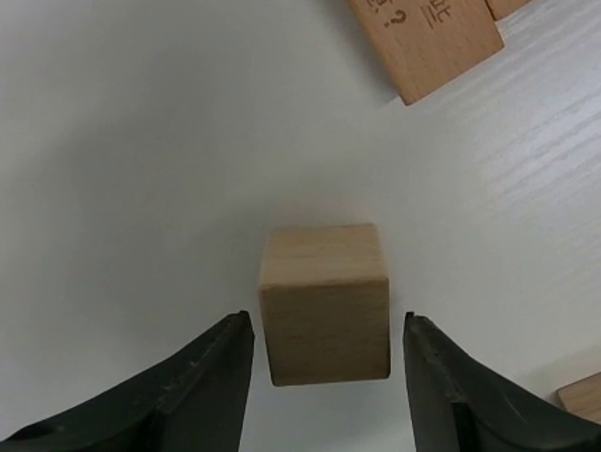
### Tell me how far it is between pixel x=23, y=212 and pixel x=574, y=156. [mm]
144 millimeters

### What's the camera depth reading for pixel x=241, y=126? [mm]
139 millimeters

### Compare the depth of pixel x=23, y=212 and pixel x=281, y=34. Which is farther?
pixel x=23, y=212

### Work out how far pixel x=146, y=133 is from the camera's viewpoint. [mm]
141 millimeters

